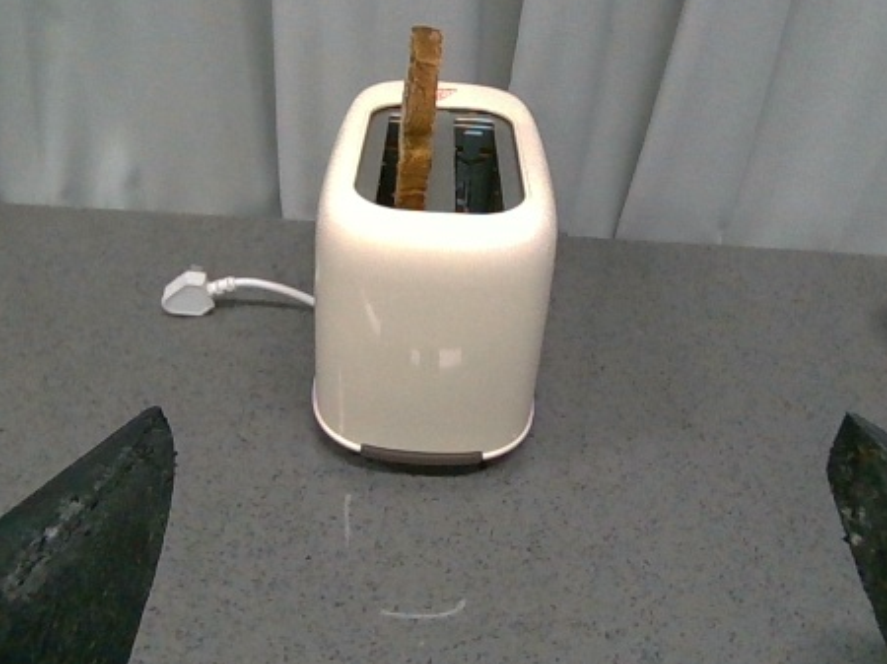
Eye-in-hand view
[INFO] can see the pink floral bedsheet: No.
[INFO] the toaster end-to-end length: 24.8 cm.
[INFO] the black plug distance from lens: Can't see any black plug.
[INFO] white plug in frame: Yes.
